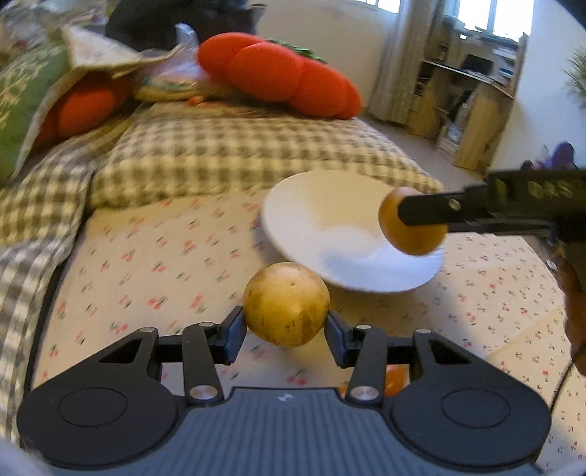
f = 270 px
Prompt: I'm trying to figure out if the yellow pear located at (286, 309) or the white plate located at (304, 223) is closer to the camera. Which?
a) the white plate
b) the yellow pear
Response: b) the yellow pear

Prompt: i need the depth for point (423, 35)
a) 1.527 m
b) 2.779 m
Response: a) 1.527 m

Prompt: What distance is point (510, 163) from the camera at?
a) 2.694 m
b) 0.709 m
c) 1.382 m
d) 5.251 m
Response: c) 1.382 m

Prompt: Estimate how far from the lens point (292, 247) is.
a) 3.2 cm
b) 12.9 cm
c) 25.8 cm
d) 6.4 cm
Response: c) 25.8 cm

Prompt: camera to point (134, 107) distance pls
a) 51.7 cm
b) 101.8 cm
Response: a) 51.7 cm

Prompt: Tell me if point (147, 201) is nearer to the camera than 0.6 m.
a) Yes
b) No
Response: a) Yes

